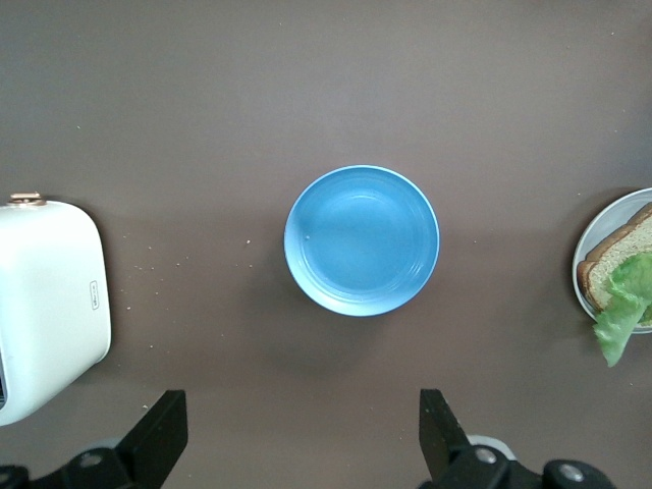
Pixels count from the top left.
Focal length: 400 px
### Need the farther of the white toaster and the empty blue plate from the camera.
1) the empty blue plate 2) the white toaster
1)

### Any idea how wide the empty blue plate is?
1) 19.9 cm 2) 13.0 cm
1)

